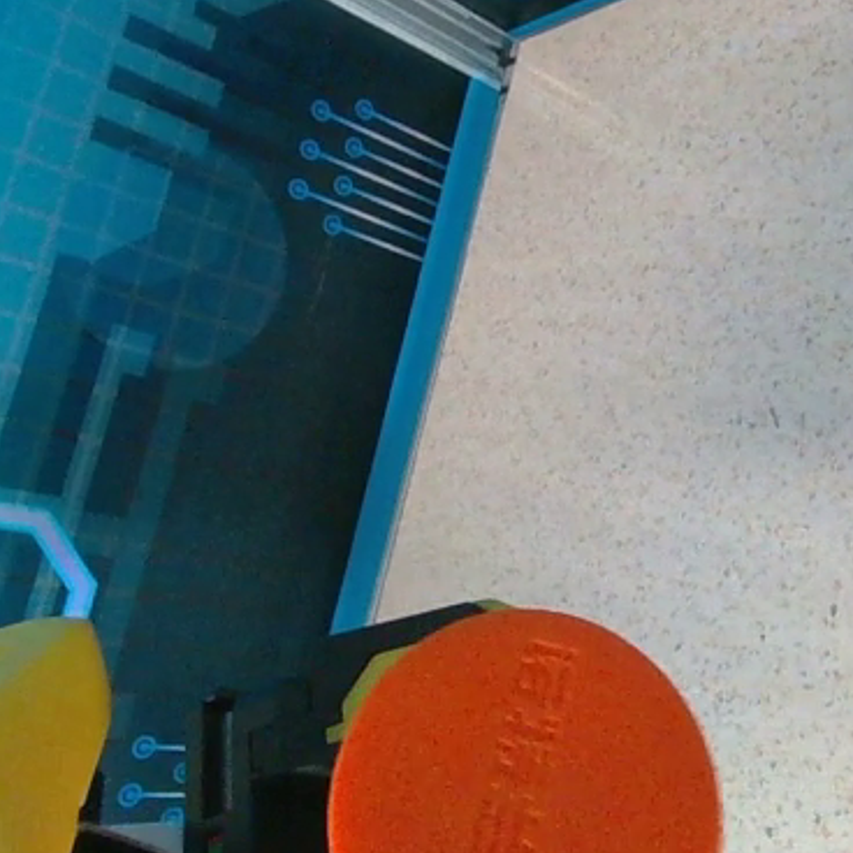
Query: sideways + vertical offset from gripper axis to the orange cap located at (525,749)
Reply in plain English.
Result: To line the gripper up with the orange cap located at (525,749) in its own frame, it should move 0.4 cm to the right and 2.9 cm down.
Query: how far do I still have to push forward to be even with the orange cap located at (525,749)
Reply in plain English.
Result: In the gripper's forward direction, the gap from the tips to the orange cap located at (525,749) measures 1.3 cm.
